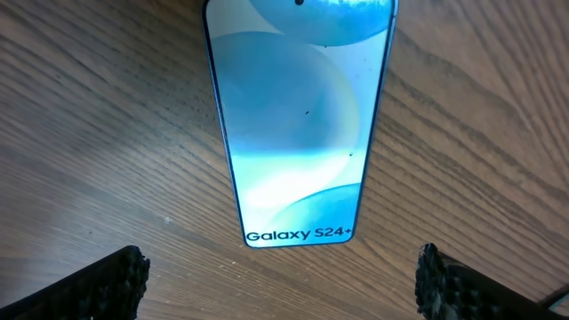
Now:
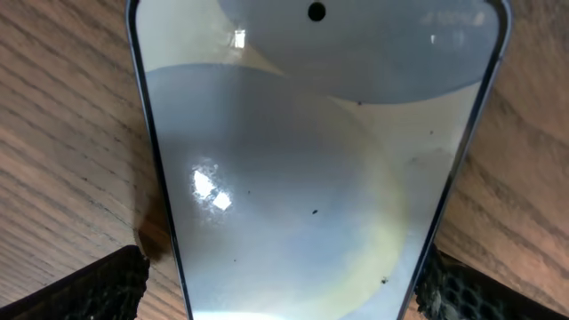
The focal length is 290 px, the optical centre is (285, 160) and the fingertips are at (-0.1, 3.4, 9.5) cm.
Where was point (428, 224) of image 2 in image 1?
[371, 114]
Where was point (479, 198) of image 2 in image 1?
[402, 99]
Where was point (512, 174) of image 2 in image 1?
[419, 83]
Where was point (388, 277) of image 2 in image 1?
[352, 152]
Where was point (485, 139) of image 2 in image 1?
[400, 62]
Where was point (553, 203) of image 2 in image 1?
[446, 98]
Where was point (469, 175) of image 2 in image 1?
[394, 85]
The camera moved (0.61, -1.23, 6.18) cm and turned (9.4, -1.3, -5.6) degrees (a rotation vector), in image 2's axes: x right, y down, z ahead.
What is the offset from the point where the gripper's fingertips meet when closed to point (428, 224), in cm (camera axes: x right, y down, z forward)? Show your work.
Match in image 1: (371, 114)
Lens distortion: small
Corrected for the turn = (371, 114) rotated by (-9.4, 1.3, 5.6) degrees = (379, 171)
Shift in y = 171 − 224 = -53 px
Pixels from centre = 171 − 160 = 11 px
Depth = (focal length × move down − pixels from centre × move ahead) ÷ shift = (290 × (-1.23) − 11 × 6.18) ÷ (-53) = (-356.7 − 67.98) ÷ (-53) = -424.68 ÷ (-53) = 8.0 cm
Right of the camera = (x − centre x) × depth ÷ focal length = (428 − 285) × 8.0 ÷ 290 = 3.9 cm
Down from the camera = (y − centre y) × depth ÷ focal length = (224 − 160) × 8.0 ÷ 290 = 1.8 cm
Offset = (right, down, depth) − fingertips = (3.9, 1.8, 8.0) − (-0.1, 3.4, 9.5) = (4.0, -1.6, -1.5) cm
Would closing now pinch that exact spot? no
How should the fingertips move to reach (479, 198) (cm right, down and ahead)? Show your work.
Match in image 1: (402, 99)
Lens distortion: small
Corrected for the turn = (402, 99) rotated by (-9.4, 1.3, 5.6) degrees = (411, 159)
Shift in x = 411 − 479 = -68 px
Pixels from centre = 411 − 285 = 126 px
Depth = (focal length × move right − pixels from centre × move ahead) ÷ shift = (290 × 0.61 − 126 × 6.18) ÷ (-68) = (176.9 − 778.68) ÷ (-68) = -601.78 ÷ (-68) = 8.8 cm
Right of the camera = (x − centre x) × depth ÷ focal length = (479 − 285) × 8.8 ÷ 290 = 5.9 cm
Down from the camera = (y − centre y) × depth ÷ focal length = (198 − 160) × 8.8 ÷ 290 = 1.2 cm
Offset = (right, down, depth) − fingertips = (5.9, 1.2, 8.8) − (-0.1, 3.4, 9.5) = (6.0, -2.2, -0.7) cm
Would closing now pinch that exact spot? no
